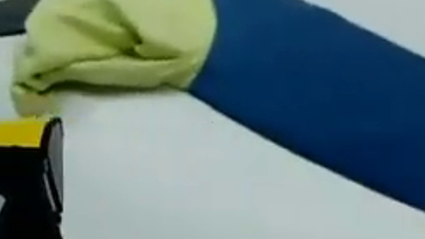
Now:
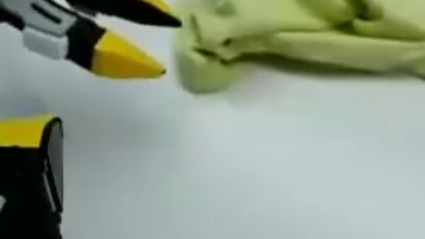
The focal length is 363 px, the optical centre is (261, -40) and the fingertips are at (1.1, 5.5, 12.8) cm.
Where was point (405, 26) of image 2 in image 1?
[162, 47]
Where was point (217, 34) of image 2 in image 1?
[26, 71]
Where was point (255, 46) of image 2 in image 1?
[60, 77]
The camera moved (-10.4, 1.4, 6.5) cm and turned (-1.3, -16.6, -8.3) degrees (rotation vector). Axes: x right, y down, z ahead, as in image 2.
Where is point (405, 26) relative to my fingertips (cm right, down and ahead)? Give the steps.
Match in image 1: (162, 47)
Lens distortion: too large to triangulate
Depth ≈ 23.8 cm
Right of the camera ≈ 10.1 cm
Down from the camera ≈ 4.6 cm
Offset = (right, down, depth) - fingertips = (10.1, 4.6, 23.8) - (1.1, 5.5, 12.8) = (9.0, -0.9, 11.0) cm
If I closed now, would that point be between the fingertips? no
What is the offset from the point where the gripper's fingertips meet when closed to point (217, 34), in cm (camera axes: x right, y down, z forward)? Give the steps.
Match in image 1: (26, 71)
Lens distortion: too large to triangulate
Depth ≈ 25.5 cm
Right of the camera = (x - centre x) × depth / focal length = (217 - 261) × 25.5 / 363 = -3.1 cm
Down from the camera = (y - centre y) × depth / focal length = (34 - (-40)) × 25.5 / 363 = 5.2 cm
Offset = (right, down, depth) - fingertips = (-3.1, 5.2, 25.5) - (1.1, 5.5, 12.8) = (-4.2, -0.3, 12.7) cm
If I closed now, would that point be between the fingertips? no
